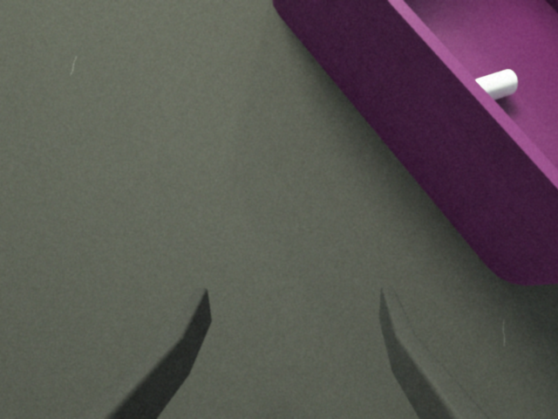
### Along the gripper's pointing direction, how far is the fingertip plane from the point at x=521, y=0 (m)?
In the pointing direction, the distance still to close between the jaws and the point at x=521, y=0 is 0.160 metres.

### Please say distance from gripper finger tip until the point at x=412, y=183. Report lengths in m.
The point at x=412, y=183 is located 0.109 metres from the end effector's fingertips.

### how much sideways and how much vertical for the gripper to target the point at x=521, y=0
Report lengths in m.
Lining up the fingers on the point at x=521, y=0 means moving them 0.141 metres right and 0.121 metres up.

